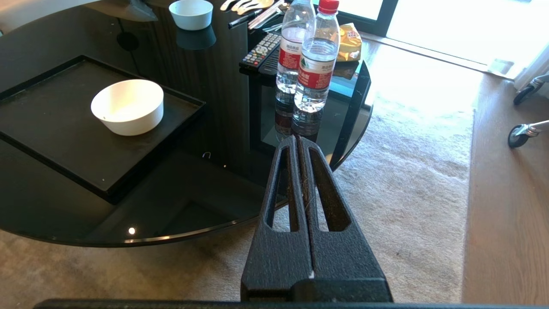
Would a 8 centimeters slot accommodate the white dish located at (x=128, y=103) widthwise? nope
